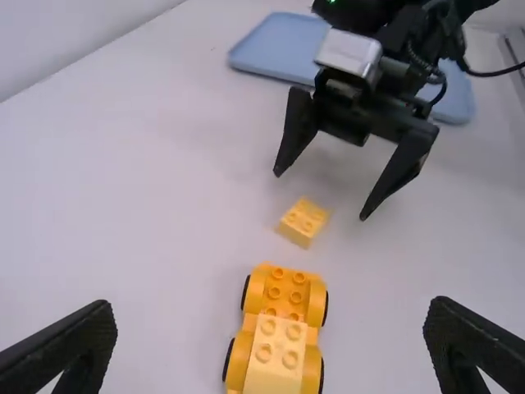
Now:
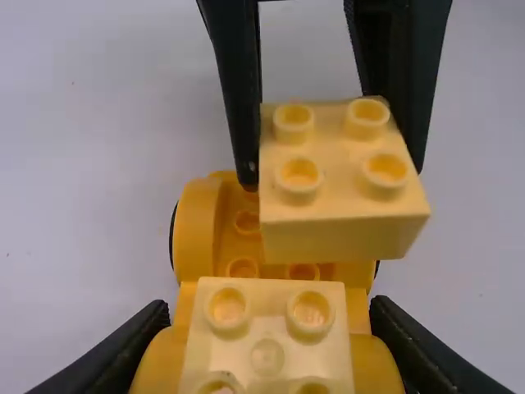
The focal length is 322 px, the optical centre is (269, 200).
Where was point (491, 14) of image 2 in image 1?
[489, 202]
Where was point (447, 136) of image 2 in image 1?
[421, 280]
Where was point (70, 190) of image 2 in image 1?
[223, 247]
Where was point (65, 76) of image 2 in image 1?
[225, 174]
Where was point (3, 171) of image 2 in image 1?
[193, 227]
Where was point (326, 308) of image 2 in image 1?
moved
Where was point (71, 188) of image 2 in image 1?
[223, 247]
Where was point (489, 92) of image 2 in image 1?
[459, 259]
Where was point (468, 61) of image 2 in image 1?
[457, 234]
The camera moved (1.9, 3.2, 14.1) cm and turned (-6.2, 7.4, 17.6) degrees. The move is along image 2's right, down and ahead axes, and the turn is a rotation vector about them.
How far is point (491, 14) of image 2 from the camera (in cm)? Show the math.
In image 1: (489, 202)
Lens distortion: small
Corrected for the turn = (489, 202) rotated by (6.2, -7.4, -17.6) degrees = (422, 112)
Parallax in y = 112 - 14 = 98 px
Pixels from centre = 112 - 200 = -88 px
Depth = (focal length * move down - pixels from centre * move ahead) / parallax = (322 * 3.2 - (-88) * 14.1) / 98 = (1030.4 - (-1240.8)) / 98 = 2271.2 / 98 = 23.2 cm
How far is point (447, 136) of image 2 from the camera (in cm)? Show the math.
In image 1: (421, 280)
Lens distortion: small
Corrected for the turn = (421, 280) rotated by (6.2, -7.4, -17.6) degrees = (382, 201)
Parallax in x = 382 - 447 = -65 px
Pixels from centre = 382 - 269 = 113 px
Depth = (focal length * move right - pixels from centre * move ahead) / parallax = (322 * 1.9 - 113 * 14.1) / (-65) = (611.8 - 1593.3) / (-65) = -981.5 / (-65) = 15.1 cm
